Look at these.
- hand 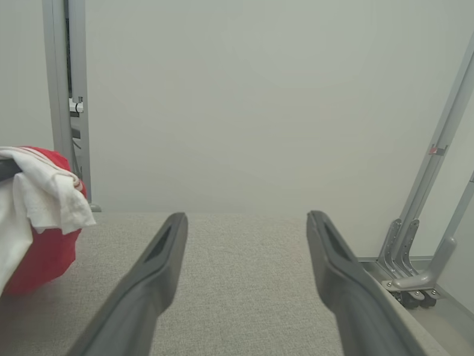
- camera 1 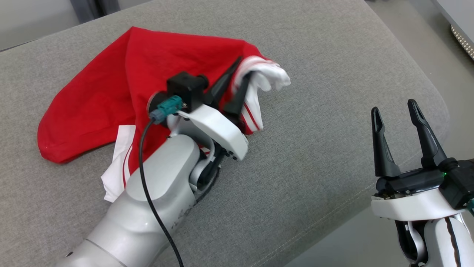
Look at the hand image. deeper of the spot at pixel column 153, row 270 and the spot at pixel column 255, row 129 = The spot at pixel column 255, row 129.
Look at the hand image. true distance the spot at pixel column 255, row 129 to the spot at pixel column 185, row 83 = 20.3 centimeters.
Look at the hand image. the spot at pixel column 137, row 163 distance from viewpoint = 72.9 centimeters.
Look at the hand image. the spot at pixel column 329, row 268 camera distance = 8.0 centimeters.
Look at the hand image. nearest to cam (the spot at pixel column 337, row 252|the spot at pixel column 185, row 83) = The spot at pixel column 337, row 252.
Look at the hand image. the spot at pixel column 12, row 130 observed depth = 63.1 centimeters.
